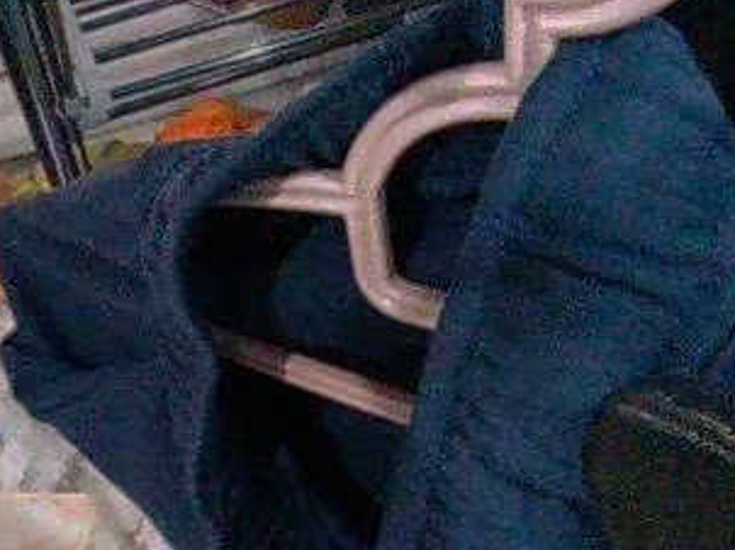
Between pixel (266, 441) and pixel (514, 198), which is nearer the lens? Pixel (514, 198)
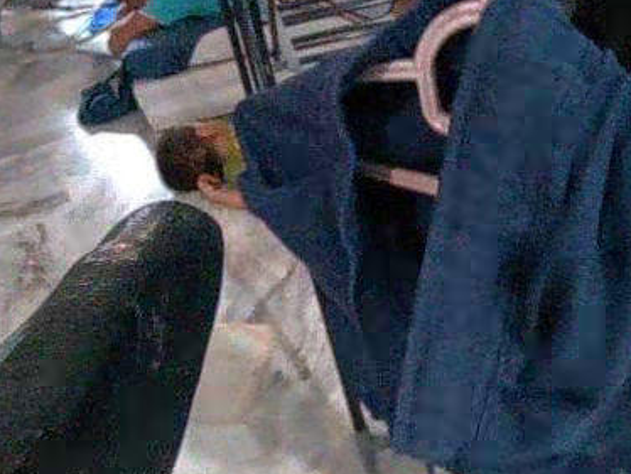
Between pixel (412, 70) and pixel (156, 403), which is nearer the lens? Pixel (156, 403)
